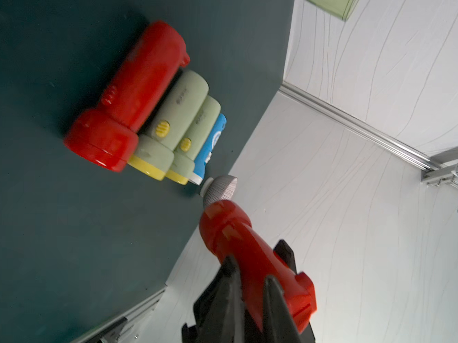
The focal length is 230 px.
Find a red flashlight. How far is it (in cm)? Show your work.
Pixel: (102, 138)
Edges: (89, 160), (171, 27)
Apparent size = √((171 - 89)² + (160 - 27)²) = 156 px
Actual size ≈ 11.9 cm
Distance from the camera = focal length · actual size / apparent size = 230 · 11.9 / 156 = 17.5 cm
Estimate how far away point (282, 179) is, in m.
0.772
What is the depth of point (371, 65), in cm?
57.7
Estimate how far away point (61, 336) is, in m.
0.317
